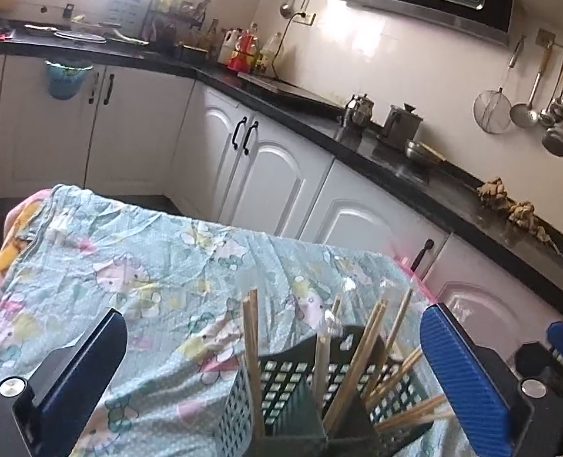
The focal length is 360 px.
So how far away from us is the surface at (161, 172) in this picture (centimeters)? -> 161.9
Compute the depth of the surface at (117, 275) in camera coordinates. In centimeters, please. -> 45.8
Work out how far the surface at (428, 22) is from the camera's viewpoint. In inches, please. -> 49.1
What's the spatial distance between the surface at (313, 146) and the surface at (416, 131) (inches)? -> 21.9
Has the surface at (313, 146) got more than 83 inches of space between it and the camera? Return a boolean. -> False
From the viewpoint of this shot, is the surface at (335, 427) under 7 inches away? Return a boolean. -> False
